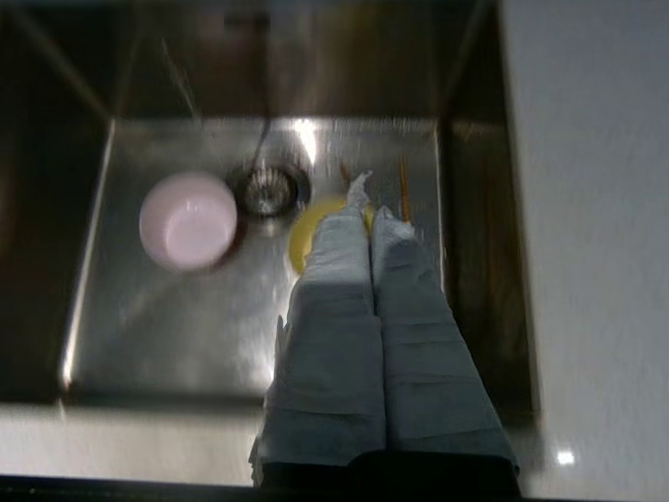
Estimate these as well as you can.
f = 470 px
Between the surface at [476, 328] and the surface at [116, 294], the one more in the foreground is the surface at [476, 328].
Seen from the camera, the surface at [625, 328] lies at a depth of 34.1 cm.
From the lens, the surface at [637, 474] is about 31.1 cm away.
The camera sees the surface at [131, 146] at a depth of 65.2 cm.
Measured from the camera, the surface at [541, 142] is 39.2 cm away.
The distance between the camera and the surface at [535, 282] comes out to 35.4 cm.
